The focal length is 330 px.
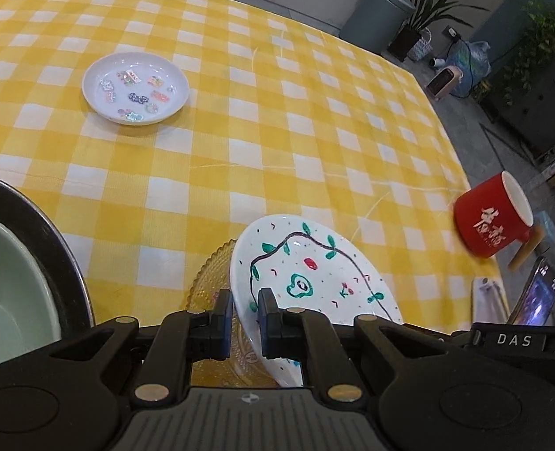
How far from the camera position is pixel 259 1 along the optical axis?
1354mm

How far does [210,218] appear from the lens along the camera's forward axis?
0.24m

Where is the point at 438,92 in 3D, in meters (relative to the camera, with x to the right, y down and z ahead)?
(0.961, -0.764, 1.651)

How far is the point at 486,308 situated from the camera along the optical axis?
339 mm

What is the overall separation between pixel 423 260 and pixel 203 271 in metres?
0.24

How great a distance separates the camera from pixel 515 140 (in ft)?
8.00

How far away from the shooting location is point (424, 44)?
1770mm

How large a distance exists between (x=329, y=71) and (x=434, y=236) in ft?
0.86

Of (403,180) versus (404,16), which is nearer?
(403,180)

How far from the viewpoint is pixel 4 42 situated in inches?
8.35

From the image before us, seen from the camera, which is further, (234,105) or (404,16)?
(404,16)

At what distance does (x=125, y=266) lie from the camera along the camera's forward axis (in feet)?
0.63

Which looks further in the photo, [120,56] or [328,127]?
[328,127]

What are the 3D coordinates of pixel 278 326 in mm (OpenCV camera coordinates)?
(1, 34, 106)

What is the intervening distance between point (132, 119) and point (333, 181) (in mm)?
194

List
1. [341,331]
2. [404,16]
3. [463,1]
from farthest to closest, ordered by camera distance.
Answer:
[463,1]
[404,16]
[341,331]

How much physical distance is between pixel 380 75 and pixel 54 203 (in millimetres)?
519

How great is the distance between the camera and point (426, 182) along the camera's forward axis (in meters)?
0.40

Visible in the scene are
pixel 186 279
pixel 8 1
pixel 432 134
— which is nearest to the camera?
pixel 186 279

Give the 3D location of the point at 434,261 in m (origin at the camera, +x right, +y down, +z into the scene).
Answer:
(0.178, 0.040, 0.339)

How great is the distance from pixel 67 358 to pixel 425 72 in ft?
7.67

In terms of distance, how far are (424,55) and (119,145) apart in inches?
89.18

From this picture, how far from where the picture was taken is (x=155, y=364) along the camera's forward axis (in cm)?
6.8
